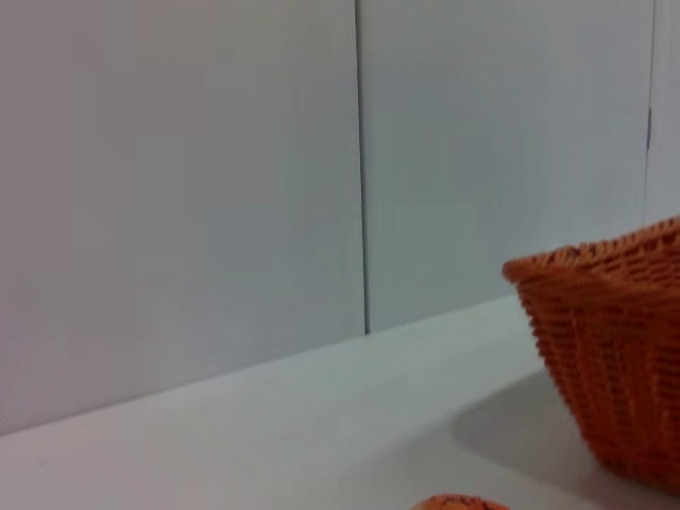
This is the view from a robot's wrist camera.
Comparing the pale grey wall seen at <182, 191> with the orange basket seen at <611, 352>, the nearer to the camera is the orange basket.
Between the spot at <299, 429> and the spot at <435, 130>, the one that comes first in depth is the spot at <299, 429>.
The z-distance from the camera to the broad white desk seen at <320, 426> is 411 mm.
